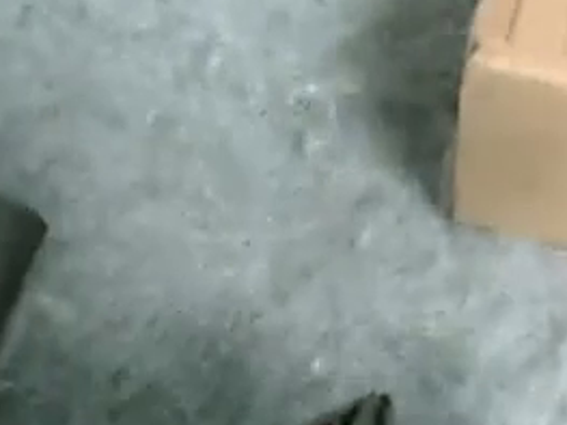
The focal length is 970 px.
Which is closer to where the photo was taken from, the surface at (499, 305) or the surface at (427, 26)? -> the surface at (499, 305)
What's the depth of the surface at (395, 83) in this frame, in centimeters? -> 18.3 cm
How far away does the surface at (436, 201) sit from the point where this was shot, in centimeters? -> 17.2 cm
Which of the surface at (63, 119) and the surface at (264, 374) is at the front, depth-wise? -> the surface at (264, 374)
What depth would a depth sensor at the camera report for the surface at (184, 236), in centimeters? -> 17.5 cm
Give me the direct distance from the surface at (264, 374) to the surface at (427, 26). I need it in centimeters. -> 7.4 cm
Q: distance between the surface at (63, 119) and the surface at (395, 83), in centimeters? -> 6.1 cm
